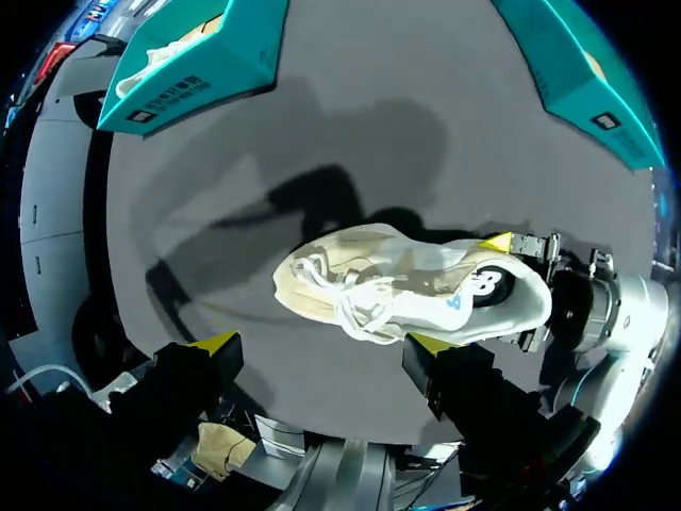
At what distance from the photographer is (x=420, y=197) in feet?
0.788

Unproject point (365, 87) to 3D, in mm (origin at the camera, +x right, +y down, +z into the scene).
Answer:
(42, -213, 228)

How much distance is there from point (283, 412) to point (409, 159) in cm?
47.5

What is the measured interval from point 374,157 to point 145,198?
46.8 cm

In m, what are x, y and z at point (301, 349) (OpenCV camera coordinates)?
(-0.046, 0.141, 0.314)

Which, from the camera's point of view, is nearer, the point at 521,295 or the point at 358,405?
the point at 521,295

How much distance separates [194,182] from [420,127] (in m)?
0.347

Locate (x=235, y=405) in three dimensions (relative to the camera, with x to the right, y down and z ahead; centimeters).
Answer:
(-21.9, 33.9, 39.1)

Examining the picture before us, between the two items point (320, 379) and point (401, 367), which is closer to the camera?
point (401, 367)

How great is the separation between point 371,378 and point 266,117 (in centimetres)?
40.6

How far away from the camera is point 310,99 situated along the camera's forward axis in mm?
246

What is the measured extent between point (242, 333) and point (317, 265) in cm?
22.3

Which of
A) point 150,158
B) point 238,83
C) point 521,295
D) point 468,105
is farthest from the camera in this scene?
point 150,158

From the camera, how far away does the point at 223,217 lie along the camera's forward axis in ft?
1.001

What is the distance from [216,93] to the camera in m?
0.248

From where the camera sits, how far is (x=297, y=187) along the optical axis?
272 millimetres

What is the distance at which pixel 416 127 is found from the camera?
0.225m

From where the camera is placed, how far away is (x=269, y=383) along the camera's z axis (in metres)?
0.346

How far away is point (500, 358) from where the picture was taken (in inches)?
9.62

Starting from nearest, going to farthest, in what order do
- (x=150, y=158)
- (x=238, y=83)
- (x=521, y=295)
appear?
(x=521, y=295) < (x=238, y=83) < (x=150, y=158)

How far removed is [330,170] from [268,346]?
0.275 m

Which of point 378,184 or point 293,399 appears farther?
point 293,399

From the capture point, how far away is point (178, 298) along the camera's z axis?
1.201 ft
